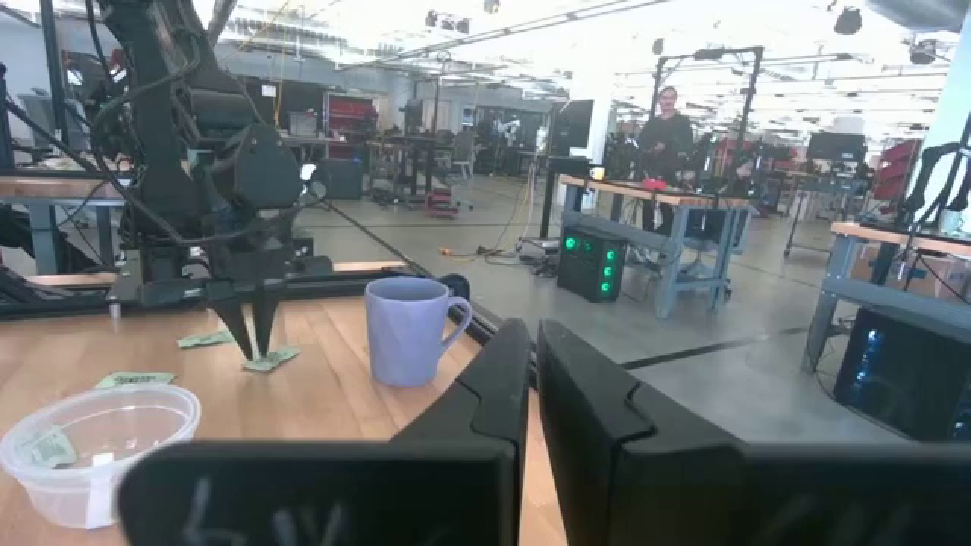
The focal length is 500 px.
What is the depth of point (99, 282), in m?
0.690
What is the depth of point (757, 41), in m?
4.819
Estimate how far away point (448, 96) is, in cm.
574.0
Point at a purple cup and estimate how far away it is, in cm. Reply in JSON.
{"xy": [407, 325], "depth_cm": 49.7}
